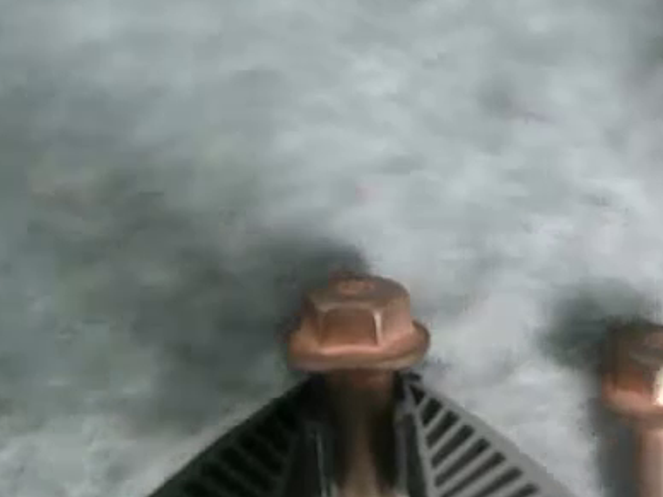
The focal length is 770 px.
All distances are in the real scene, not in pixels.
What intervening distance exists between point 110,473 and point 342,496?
0.04 meters

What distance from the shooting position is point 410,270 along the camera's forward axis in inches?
4.62

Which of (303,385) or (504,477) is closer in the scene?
(504,477)

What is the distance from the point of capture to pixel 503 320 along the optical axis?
0.12m

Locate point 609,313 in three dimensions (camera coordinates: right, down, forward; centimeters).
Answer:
(4.3, 1.0, 11.7)

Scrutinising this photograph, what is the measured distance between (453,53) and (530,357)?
0.05 meters

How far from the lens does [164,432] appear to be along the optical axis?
11.8cm

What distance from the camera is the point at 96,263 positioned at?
11.4cm

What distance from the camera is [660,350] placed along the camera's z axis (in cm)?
11.4

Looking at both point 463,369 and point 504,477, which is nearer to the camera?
point 504,477

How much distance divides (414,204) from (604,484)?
0.06 m

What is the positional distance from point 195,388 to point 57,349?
0.02 m

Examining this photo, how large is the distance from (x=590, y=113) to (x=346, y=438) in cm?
6.0

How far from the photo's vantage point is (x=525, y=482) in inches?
3.72

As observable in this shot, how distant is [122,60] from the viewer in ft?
0.36

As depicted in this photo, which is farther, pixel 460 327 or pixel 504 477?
pixel 460 327

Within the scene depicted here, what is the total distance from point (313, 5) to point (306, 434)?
6.1 centimetres

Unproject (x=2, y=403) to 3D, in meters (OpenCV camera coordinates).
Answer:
(-0.049, 0.023, 0.118)

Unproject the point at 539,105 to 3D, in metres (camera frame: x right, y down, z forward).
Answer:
(0.030, -0.021, 0.112)

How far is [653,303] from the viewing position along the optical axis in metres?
0.12

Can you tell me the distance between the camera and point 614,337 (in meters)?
0.12
